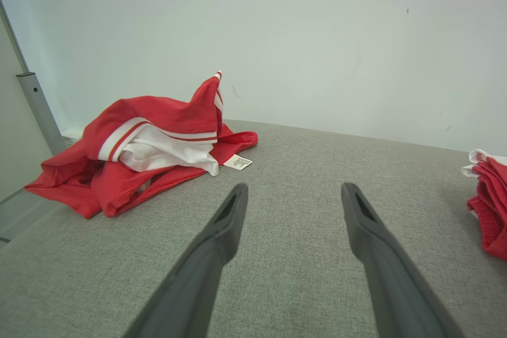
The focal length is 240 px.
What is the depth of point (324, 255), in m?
0.20
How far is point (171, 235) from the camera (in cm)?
21.7
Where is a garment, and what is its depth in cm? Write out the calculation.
Pixel: (159, 140)
Endpoints: (116, 101), (154, 194)
Size in pixels = √((154 - 116)² + (194 - 101)²) = 100 px
Actual size ≈ 10.3 cm
Distance from the camera = focal length · actual size / size in pixels = 240 · 10.3 / 100 = 24.7 cm
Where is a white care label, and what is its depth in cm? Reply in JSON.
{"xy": [236, 162], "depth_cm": 31.7}
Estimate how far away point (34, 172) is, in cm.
65.7
